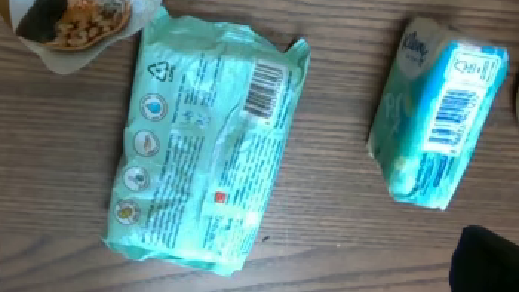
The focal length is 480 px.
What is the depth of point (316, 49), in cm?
23.7
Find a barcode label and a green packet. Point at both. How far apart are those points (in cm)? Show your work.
Barcode label: at (267, 80), depth ≈ 21.8 cm
Green packet: at (218, 83), depth ≈ 21.7 cm
Offset in the image plane ≈ 2.2 cm
Depth offset = 21.8 - 21.7 = 0.1 cm
Distance = √(offset in the image plane² + depth offset²) = √(2.2² + 0.1²) = 2.2 cm
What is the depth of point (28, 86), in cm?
23.9
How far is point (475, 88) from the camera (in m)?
0.190
